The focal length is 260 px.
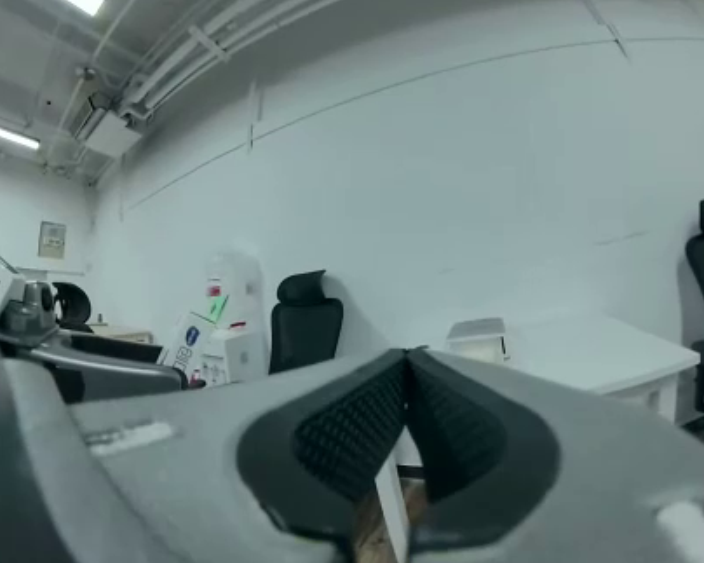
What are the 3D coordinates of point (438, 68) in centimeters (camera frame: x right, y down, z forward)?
(44.0, -117.0, 109.4)

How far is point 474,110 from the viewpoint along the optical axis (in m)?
1.02

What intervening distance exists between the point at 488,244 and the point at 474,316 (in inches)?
12.86

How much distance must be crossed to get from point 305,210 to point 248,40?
1315 millimetres

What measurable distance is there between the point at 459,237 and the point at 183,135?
9.100 ft

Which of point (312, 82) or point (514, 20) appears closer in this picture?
point (514, 20)

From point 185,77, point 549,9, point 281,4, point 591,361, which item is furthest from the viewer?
point 185,77

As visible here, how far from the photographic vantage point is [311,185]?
4.878ft

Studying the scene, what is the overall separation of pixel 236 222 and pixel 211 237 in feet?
0.96

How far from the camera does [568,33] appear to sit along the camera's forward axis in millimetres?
710

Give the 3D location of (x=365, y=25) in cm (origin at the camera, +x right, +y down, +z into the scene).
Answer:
(0.0, -176.7, 131.0)

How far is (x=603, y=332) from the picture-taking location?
662 millimetres

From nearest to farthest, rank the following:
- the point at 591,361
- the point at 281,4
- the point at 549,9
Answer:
the point at 591,361 < the point at 549,9 < the point at 281,4

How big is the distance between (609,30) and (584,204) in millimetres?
1155

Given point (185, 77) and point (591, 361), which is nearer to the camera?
point (591, 361)

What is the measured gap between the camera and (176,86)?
5.701 ft

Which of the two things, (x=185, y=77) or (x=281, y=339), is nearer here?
(x=281, y=339)

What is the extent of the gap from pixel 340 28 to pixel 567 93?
1.66 meters

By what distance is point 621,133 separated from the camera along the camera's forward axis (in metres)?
0.69

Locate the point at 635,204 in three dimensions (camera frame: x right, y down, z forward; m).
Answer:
(1.226, -0.265, 0.710)

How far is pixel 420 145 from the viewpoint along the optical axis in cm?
116.9

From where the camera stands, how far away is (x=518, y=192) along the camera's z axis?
0.97m

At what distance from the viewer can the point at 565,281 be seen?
902mm
